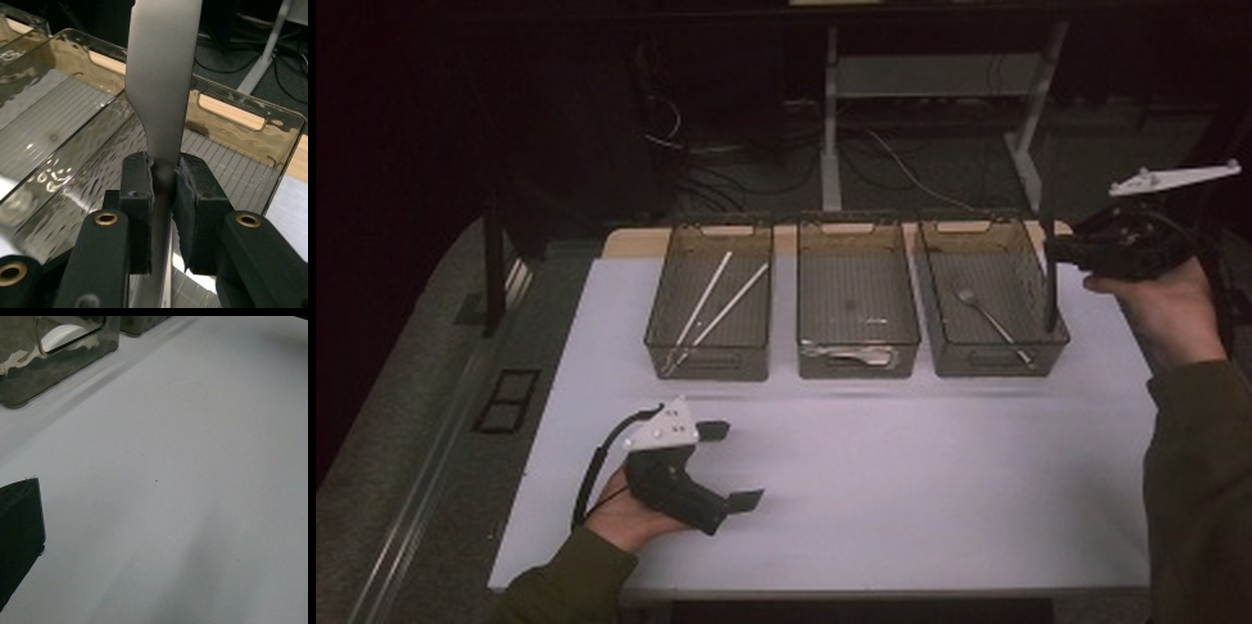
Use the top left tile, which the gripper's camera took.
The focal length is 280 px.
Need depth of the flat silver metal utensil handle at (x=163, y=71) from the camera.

8.2 cm

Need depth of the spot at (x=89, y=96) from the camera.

41.2 cm

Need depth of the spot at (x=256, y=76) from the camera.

141.2 cm

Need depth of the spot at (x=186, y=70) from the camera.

8.1 cm

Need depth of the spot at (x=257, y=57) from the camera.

153.9 cm

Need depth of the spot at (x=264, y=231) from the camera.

6.9 cm

